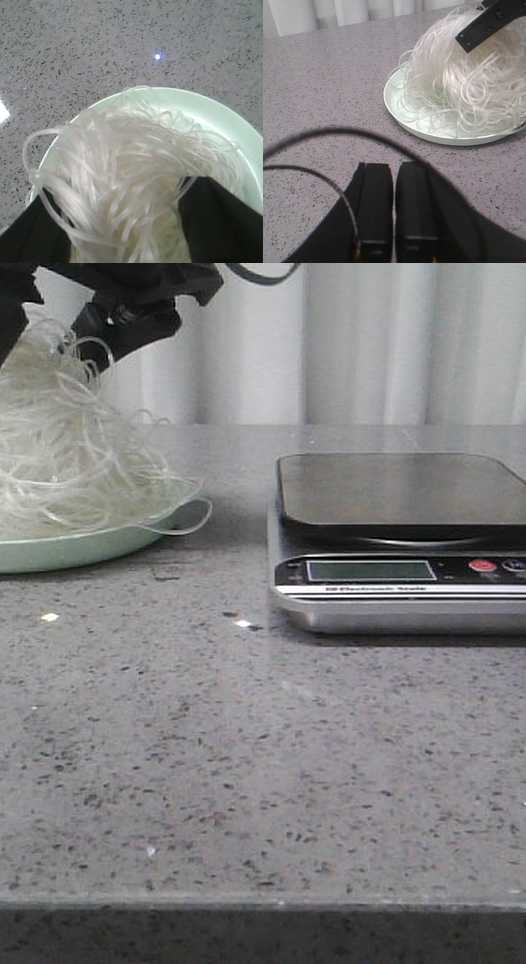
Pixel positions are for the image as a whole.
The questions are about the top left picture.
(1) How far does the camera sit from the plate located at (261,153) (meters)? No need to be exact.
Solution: 0.20 meters.
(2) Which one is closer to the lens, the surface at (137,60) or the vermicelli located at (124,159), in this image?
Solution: The vermicelli located at (124,159).
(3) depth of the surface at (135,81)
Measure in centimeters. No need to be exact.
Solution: 26 centimeters.
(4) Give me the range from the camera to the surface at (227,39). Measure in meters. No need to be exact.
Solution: 0.27 meters.
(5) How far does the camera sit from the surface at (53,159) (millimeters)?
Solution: 222 millimeters.
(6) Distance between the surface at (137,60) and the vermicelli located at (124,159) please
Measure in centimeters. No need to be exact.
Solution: 17 centimeters.
